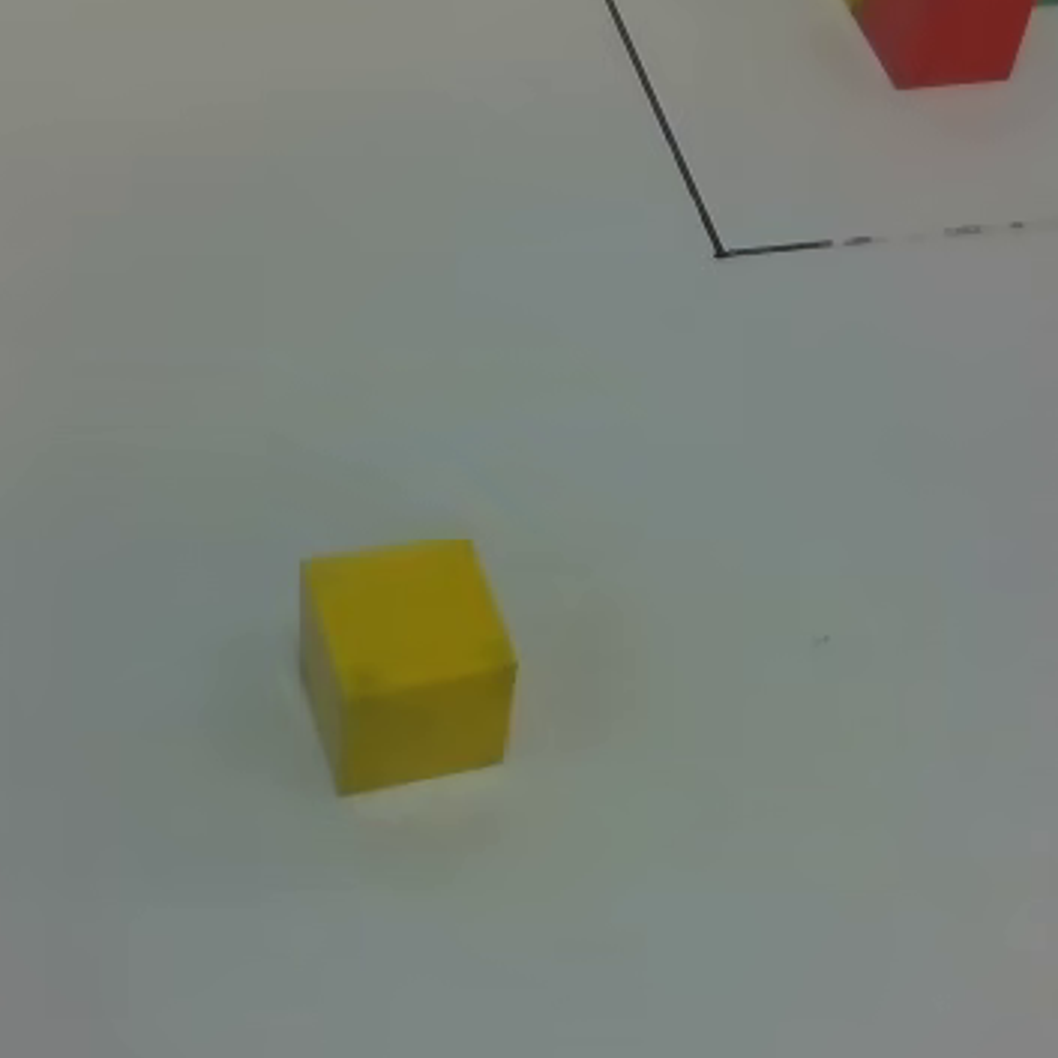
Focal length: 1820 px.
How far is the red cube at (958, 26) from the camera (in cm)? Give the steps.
Physical size ≈ 5.4 cm
Opposite edges: (861, 26), (1026, 26)
Apparent size = 1026 - 861 = 165 px
Depth = focal length × physical size / apparent size = 1820 × 5.4 / 165 = 59.6 cm
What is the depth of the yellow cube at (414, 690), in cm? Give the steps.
Physical size ≈ 5.2 cm
Opposite edges: (386, 550), (431, 773)
Apparent size = √((431 - 386)² + (773 - 550)²) = 227 px
Depth = focal length × physical size / apparent size = 1820 × 5.2 / 227 = 41.7 cm
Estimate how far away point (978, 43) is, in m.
0.60
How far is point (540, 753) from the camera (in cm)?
42.9
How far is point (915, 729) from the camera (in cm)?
43.8
